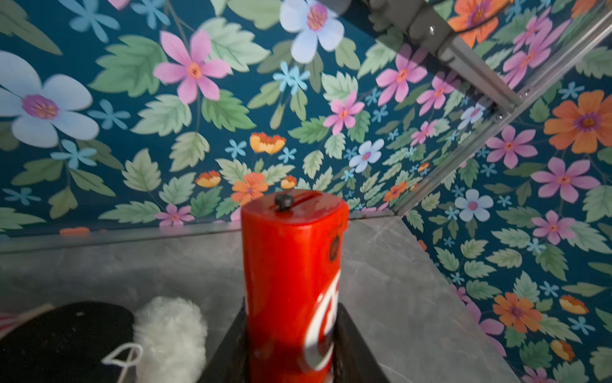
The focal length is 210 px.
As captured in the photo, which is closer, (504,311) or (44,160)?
(44,160)

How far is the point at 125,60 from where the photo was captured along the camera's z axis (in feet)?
0.683

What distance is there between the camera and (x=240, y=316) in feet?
0.271

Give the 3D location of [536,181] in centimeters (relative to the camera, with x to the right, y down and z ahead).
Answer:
(58.1, -2.6, 51.5)

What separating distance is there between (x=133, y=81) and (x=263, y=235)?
0.257 meters

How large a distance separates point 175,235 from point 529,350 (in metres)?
0.849

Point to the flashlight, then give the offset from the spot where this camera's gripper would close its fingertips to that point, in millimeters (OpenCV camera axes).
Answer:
(290, 265), offset (-2, -31, -34)

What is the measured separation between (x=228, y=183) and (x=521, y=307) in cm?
76.1

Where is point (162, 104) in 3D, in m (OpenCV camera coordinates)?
(-0.156, -0.096, 0.249)

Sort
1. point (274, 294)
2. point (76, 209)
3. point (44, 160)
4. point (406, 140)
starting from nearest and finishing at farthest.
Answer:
point (274, 294) → point (44, 160) → point (76, 209) → point (406, 140)

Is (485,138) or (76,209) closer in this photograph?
(76,209)

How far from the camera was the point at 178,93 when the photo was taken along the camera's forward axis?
0.810ft

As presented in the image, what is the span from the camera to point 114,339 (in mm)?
196

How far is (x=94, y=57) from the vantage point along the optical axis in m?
0.198

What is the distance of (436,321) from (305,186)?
441 millimetres

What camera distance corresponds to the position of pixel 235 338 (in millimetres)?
73

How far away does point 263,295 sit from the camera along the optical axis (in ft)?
0.216

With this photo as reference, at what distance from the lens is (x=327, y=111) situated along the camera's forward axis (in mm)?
347
